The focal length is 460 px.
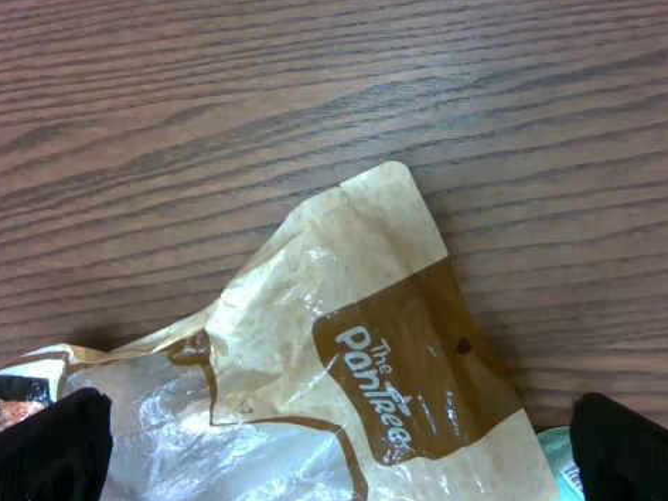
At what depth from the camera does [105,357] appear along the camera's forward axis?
204 mm

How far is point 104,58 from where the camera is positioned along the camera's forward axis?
0.21m

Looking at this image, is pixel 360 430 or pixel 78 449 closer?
pixel 78 449

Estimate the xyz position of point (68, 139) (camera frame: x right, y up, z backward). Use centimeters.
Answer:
(-12.3, 5.2, -21.7)

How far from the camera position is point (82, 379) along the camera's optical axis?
19.5 cm

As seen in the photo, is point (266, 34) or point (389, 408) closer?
point (389, 408)

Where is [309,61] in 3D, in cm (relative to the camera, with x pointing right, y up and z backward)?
(-1.0, 8.1, -19.6)

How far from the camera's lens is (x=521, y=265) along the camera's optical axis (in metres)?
0.19

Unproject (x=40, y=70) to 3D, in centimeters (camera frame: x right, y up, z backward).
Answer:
(-13.5, 8.3, -21.5)

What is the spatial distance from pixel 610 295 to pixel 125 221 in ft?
0.72

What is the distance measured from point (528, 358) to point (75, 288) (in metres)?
0.21

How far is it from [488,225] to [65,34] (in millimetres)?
208

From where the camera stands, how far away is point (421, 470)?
178 mm

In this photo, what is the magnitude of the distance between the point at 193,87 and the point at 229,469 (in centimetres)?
16.2

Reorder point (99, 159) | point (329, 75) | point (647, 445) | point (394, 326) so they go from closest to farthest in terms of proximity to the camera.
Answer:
point (647, 445) < point (394, 326) < point (329, 75) < point (99, 159)

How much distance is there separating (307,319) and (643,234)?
142mm

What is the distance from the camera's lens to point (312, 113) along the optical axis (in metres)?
0.20

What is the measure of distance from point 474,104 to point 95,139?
0.17m

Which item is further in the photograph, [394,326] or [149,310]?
[149,310]

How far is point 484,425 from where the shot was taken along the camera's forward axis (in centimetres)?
17.5

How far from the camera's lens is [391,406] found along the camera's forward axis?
0.17 metres

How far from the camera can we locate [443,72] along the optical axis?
188 mm

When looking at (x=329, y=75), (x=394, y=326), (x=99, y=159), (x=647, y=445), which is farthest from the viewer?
(x=99, y=159)
